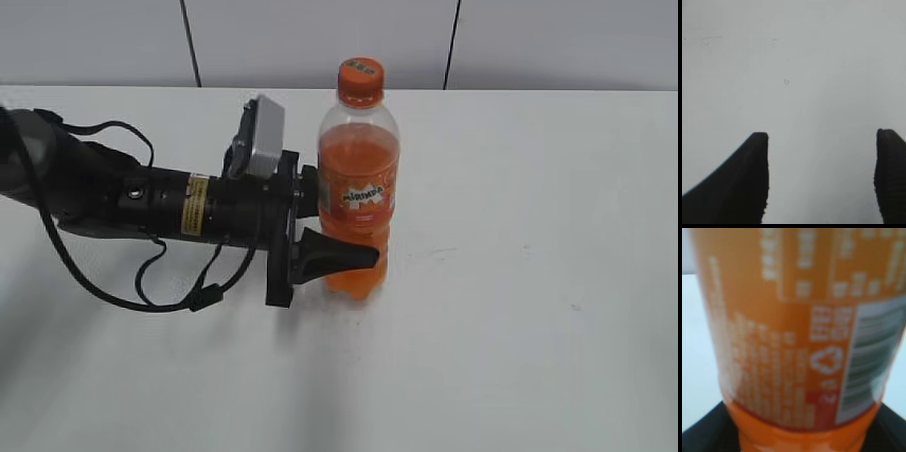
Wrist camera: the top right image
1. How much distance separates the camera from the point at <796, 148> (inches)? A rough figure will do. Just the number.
15
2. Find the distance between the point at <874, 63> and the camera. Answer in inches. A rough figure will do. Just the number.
18
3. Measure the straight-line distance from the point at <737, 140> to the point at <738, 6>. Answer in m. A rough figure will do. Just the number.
0.25
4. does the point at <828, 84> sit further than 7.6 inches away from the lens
Yes.
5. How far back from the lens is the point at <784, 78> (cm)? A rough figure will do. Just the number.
44
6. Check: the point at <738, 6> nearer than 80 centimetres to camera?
Yes.
